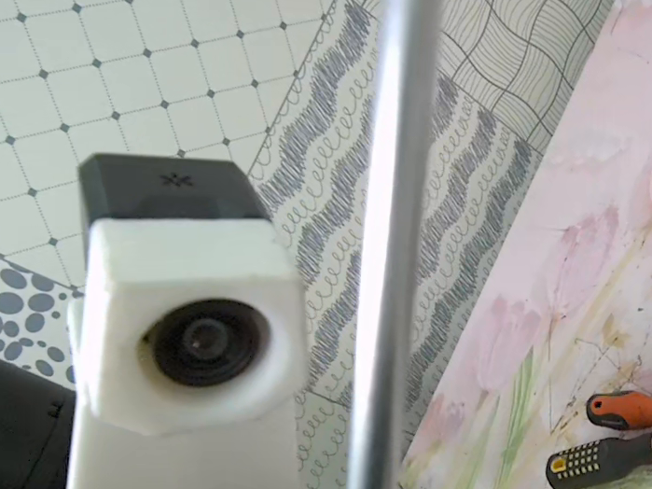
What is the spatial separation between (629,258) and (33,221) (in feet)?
1.694

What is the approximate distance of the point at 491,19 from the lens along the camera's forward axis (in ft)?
2.358

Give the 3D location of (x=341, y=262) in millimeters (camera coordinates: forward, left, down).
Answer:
(694, -22, 20)

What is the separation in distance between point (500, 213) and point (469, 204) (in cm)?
4.1

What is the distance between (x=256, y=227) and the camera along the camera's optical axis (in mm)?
130

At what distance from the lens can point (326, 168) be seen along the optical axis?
0.686 m

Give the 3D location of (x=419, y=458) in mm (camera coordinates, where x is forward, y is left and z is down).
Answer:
(648, -97, 211)

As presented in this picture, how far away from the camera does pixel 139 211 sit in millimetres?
126

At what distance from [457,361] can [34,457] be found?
1.679 ft

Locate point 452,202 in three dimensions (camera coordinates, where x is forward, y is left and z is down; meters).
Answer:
(0.720, -0.146, -0.045)

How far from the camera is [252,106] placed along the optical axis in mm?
679

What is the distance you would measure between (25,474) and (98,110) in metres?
0.495

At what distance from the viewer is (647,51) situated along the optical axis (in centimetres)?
58.6

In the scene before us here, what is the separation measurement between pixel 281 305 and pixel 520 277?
1.762 feet

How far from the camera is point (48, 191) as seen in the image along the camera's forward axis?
656mm

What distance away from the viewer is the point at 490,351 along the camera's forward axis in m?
0.611

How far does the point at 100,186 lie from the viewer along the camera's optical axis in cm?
13.0

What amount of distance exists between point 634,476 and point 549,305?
207mm
